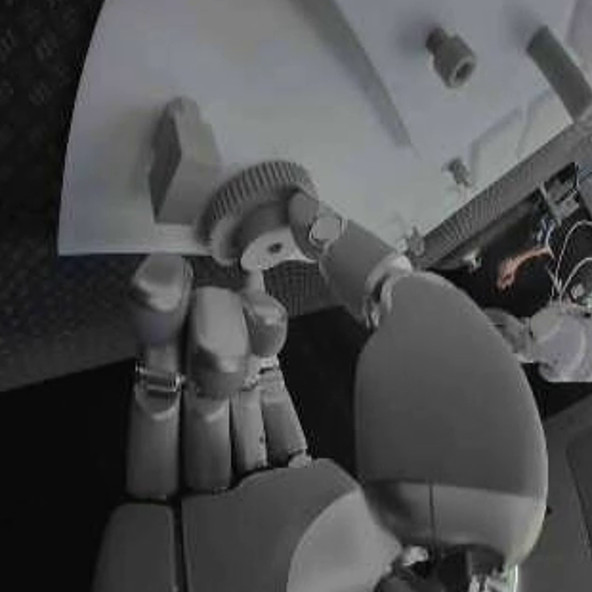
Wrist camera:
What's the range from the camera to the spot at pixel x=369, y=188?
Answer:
165 millimetres
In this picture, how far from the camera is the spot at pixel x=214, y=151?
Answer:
62 millimetres
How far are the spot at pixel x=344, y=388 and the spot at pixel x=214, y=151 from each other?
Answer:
985 millimetres
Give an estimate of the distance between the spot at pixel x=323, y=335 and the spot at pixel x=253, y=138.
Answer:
961 millimetres
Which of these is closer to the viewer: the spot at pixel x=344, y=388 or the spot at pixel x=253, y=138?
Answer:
The spot at pixel x=253, y=138
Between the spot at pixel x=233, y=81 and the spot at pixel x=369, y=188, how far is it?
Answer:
118 millimetres
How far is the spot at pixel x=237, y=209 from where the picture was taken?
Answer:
102 millimetres
